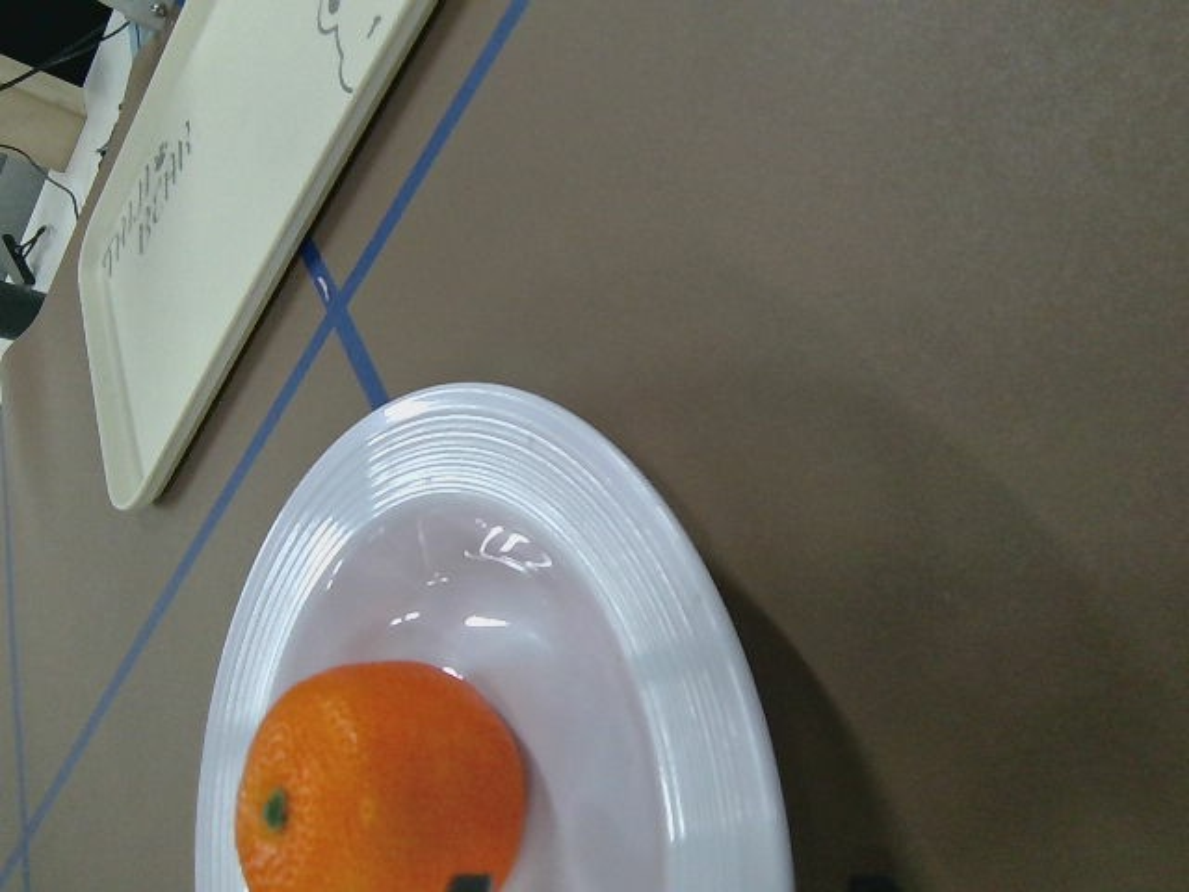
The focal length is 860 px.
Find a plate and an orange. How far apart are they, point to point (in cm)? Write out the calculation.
Plate: pixel (472, 534), depth ≈ 22.5 cm
Orange: pixel (381, 781), depth ≈ 19.1 cm
Difference across the image ≈ 5.3 cm
Depth difference = 22.5 - 19.1 = 3.4 cm
Distance = √(difference across the image² + depth difference²) = √(5.3² + 3.4²) = 6.3 cm
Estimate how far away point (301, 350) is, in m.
0.37
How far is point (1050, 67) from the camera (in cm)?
16.9
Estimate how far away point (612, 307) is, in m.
0.24
